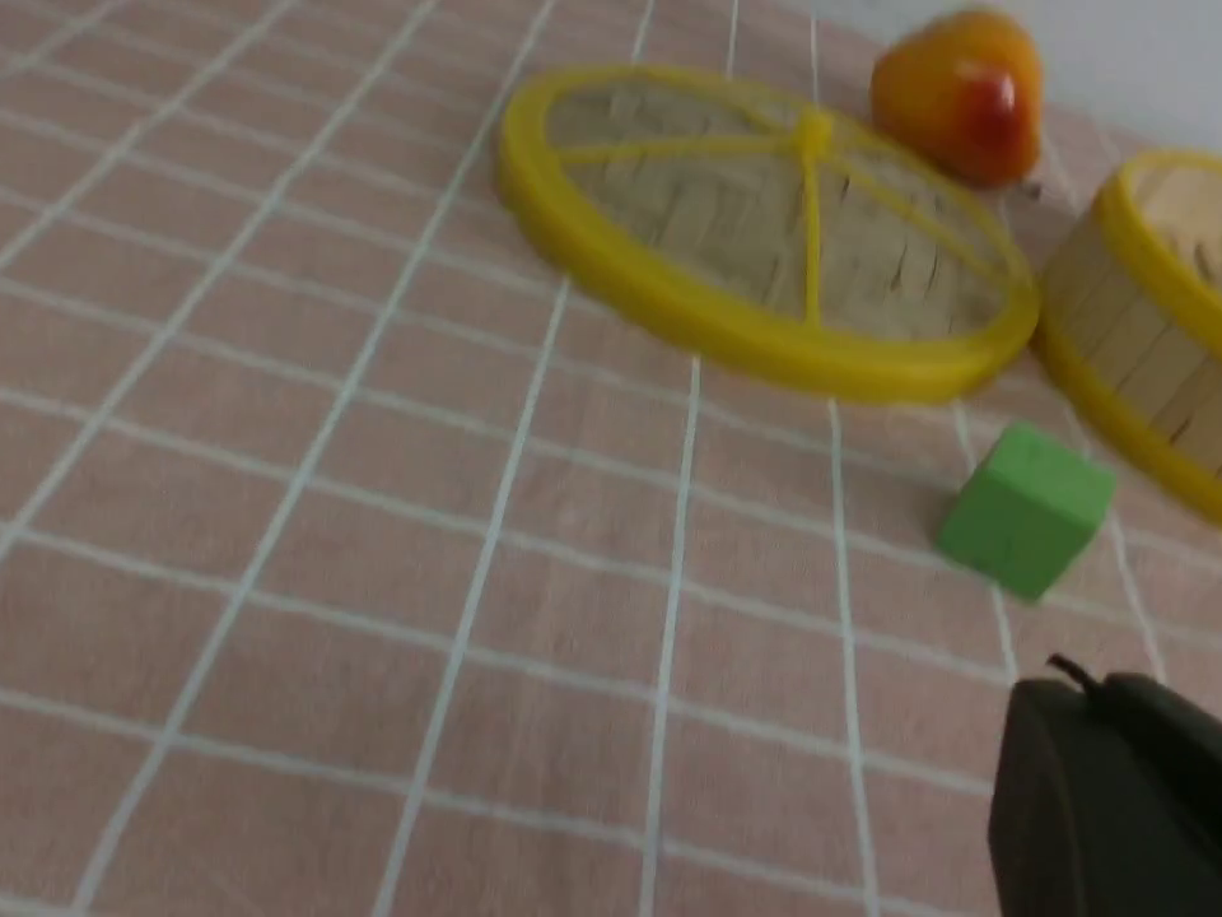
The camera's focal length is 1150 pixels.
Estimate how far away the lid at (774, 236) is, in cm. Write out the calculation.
Real span: about 20.7 cm
Endpoints: (501, 121), (1026, 342)
Span in pixels = sqrt((1026 - 501)^2 + (342 - 121)^2) = 570 px
Distance = focal length * real span / span in pixels = 1150 * 20.7 / 570 = 41.8 cm
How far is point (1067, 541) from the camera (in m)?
0.318
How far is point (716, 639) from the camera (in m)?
0.284
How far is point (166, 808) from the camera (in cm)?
21.0
